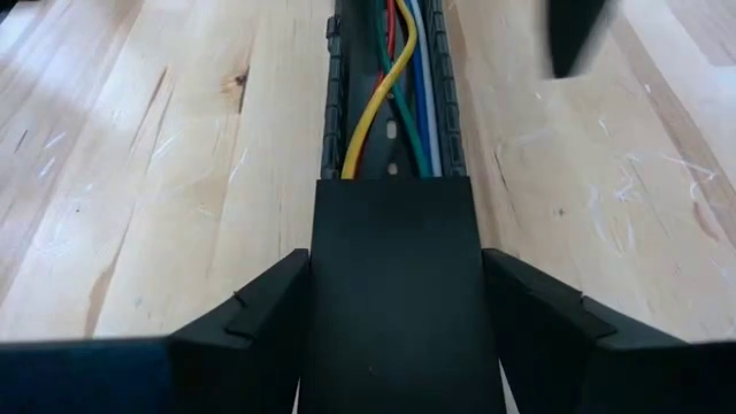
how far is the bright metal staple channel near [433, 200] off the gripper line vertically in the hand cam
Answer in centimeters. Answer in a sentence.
I don't see any bright metal staple channel in this image.

